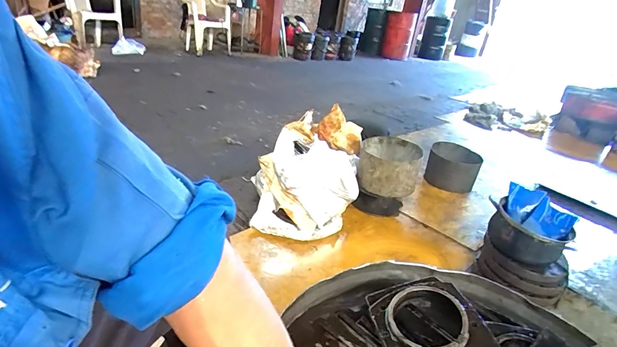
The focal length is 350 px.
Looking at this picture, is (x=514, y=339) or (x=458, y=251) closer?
(x=514, y=339)

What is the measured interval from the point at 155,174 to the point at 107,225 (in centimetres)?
5.1

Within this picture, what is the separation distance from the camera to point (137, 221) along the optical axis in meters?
0.25

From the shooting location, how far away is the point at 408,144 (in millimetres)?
1671

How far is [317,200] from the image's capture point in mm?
1504

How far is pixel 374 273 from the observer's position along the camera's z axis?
2.285 ft

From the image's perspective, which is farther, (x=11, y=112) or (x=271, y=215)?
(x=271, y=215)

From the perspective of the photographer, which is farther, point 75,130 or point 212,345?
point 212,345

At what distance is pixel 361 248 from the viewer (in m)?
1.44

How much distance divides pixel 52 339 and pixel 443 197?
181.0cm

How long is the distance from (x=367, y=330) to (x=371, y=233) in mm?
925

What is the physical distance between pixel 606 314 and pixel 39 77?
1.52 meters

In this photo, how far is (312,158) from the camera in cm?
158.0

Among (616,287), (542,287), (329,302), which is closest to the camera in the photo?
(329,302)

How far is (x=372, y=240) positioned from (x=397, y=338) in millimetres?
936

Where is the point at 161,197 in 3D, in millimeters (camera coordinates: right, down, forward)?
(-110, 18, 263)

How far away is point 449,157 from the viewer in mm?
1913

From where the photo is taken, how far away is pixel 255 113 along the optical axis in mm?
2763

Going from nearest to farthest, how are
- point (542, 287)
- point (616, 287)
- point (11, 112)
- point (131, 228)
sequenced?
point (11, 112) < point (131, 228) < point (542, 287) < point (616, 287)

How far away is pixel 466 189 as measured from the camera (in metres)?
1.87

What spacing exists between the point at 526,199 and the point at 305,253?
812 millimetres

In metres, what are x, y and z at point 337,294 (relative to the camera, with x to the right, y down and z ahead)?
(0.056, 0.231, 0.674)

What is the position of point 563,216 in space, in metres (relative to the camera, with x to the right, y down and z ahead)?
(0.806, 0.135, 1.116)
